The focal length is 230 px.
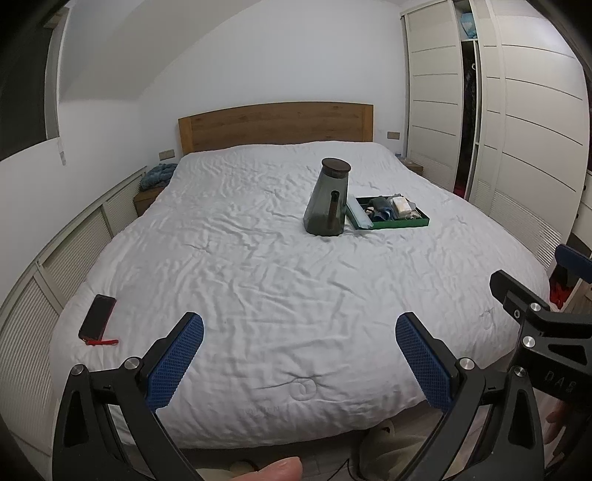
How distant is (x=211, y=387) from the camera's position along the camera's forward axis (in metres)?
0.310

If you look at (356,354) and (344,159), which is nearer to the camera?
(356,354)

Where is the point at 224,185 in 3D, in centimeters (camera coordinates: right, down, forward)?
(-35.3, -32.7, 107.1)

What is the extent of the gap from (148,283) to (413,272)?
66.1 cm

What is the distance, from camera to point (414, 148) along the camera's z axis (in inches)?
73.62

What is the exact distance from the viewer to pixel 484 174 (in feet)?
3.865

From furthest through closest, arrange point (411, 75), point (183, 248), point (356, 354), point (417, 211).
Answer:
point (411, 75), point (417, 211), point (183, 248), point (356, 354)

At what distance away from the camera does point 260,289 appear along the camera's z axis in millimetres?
481

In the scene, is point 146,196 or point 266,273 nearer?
point 266,273

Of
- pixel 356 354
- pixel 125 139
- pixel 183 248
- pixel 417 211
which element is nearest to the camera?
pixel 356 354

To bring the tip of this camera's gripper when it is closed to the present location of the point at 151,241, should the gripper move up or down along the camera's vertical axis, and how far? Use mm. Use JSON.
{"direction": "up", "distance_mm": 66}

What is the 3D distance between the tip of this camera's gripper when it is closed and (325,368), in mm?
263

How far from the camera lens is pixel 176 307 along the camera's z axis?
431mm

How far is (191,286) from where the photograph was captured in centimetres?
48.4

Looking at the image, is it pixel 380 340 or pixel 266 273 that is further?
pixel 266 273

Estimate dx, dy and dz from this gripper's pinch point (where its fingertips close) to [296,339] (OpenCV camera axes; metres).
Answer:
(0.003, 0.119, 0.249)

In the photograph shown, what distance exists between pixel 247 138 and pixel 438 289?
1.746 m

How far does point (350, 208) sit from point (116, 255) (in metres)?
0.791

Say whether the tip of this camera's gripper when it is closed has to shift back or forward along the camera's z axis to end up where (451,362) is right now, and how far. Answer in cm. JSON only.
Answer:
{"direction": "back", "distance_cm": 6.2}

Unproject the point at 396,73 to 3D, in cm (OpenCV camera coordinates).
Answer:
(96.5, -169.4, 153.9)

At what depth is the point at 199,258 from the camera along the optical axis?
57.0 cm

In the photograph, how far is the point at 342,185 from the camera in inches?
23.41

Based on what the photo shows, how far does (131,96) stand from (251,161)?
1344 millimetres

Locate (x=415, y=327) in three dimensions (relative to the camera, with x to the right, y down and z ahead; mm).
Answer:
(57, 36, 93)

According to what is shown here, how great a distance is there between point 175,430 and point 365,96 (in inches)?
93.95

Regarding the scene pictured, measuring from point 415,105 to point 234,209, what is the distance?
2032 mm

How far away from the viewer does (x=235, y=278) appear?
1.667 feet
